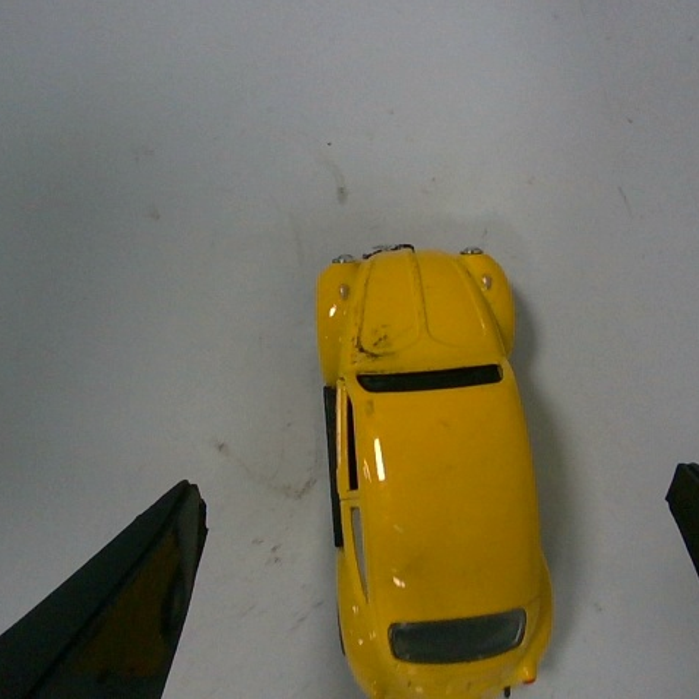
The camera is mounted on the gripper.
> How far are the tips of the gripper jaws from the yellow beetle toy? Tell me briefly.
I'd put it at 12 mm.
